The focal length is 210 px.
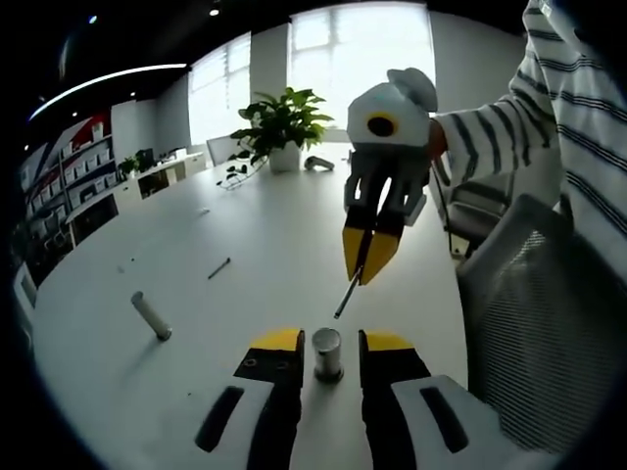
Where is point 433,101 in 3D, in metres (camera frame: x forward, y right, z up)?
(0.131, 0.090, 0.118)

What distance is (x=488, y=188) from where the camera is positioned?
108.0cm

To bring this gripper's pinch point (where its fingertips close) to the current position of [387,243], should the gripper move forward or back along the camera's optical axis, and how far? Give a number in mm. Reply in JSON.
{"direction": "forward", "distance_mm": 50}

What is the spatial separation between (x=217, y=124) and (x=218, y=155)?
2191 millimetres

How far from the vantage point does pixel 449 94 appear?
150.8cm

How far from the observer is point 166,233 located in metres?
0.389

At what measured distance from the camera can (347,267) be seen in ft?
0.579

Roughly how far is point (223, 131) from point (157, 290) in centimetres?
350.3

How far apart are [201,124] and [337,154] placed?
11.003 feet

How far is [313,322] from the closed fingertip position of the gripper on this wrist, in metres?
0.103

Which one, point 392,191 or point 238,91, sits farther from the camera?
point 238,91

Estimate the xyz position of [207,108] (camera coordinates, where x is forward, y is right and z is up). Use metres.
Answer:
(2.665, -2.141, 2.323)

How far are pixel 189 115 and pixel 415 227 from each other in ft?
14.706

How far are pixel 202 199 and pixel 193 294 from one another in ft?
1.497

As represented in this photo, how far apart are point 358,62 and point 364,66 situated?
96mm

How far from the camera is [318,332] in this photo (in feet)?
0.436

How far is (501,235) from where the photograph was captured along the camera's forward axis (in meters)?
0.203

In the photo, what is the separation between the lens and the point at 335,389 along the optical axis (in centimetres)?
14.7

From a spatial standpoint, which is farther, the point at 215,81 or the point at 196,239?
the point at 215,81

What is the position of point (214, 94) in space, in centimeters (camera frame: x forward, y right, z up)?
(249.7, -194.7, 247.4)

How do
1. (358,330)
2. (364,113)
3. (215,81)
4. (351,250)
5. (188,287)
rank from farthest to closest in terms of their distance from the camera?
1. (215,81)
2. (188,287)
3. (358,330)
4. (351,250)
5. (364,113)

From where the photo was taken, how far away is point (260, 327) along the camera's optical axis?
20.3 cm

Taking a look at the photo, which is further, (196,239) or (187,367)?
(196,239)

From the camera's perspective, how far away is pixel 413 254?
0.314 m

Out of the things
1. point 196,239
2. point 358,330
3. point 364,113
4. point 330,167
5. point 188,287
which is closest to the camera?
point 364,113

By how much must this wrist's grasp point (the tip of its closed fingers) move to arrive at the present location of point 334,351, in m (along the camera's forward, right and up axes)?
(0.009, 0.001, -0.016)

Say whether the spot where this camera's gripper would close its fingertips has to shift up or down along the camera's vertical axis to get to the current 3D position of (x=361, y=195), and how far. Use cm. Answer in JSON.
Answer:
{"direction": "up", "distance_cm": 9.9}
